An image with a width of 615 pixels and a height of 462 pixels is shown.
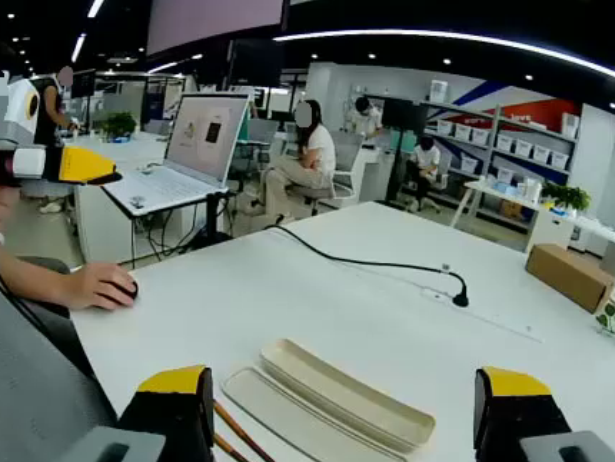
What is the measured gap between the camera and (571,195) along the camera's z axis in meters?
2.28

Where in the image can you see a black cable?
(365, 261)

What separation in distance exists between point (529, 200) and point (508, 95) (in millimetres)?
3239

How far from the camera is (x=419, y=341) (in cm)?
45.4

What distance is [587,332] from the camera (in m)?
0.46

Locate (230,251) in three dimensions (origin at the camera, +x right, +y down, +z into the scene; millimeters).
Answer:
(-180, 46, 695)

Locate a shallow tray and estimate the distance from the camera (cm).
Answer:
[311, 431], 28.6 cm

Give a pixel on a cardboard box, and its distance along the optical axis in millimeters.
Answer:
[569, 278], 618 millimeters

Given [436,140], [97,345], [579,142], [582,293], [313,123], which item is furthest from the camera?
[436,140]

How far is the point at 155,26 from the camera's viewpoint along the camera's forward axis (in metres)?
0.74

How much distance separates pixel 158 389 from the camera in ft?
0.27

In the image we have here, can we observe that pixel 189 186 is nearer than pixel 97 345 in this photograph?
No

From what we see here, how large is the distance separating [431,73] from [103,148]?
5861 millimetres

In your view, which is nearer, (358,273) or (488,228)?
(358,273)

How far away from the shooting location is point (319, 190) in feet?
8.15

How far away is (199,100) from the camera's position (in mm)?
811

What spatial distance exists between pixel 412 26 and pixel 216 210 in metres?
4.38

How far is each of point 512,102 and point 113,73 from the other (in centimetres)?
723.6

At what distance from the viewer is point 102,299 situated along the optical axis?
41.0 centimetres

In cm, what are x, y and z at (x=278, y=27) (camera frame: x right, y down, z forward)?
(-7.0, -41.3, 51.5)
